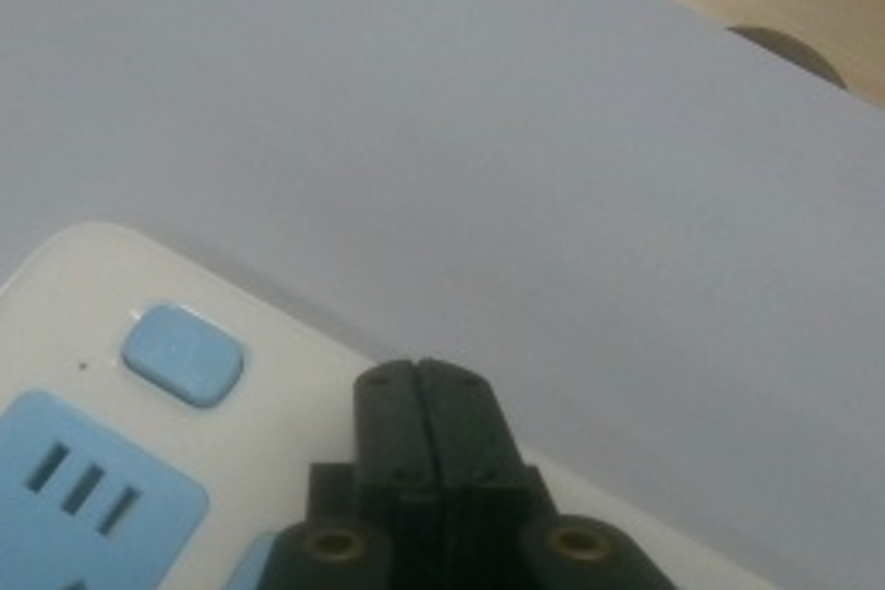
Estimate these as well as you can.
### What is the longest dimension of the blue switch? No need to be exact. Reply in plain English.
In the real world, the longest dimension of the blue switch is about 2 cm.

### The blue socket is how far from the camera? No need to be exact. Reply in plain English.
From the lens, the blue socket is about 11 cm away.

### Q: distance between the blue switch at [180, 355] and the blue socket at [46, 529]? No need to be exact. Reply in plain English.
Going straight from the blue switch to the blue socket covers 3 cm.

